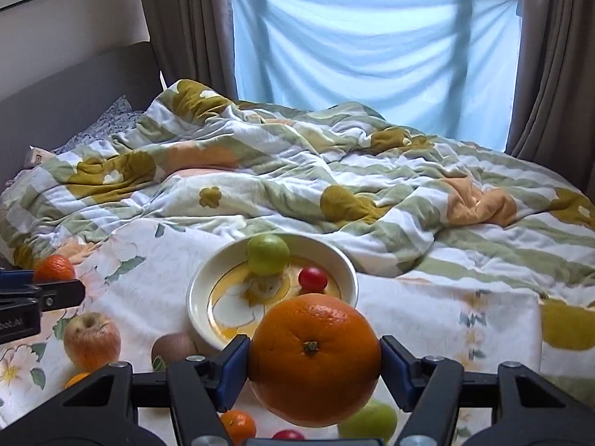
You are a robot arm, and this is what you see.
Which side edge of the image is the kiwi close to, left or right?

left

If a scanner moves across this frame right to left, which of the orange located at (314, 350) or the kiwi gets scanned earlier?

the orange

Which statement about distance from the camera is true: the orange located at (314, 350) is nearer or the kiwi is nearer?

the orange is nearer

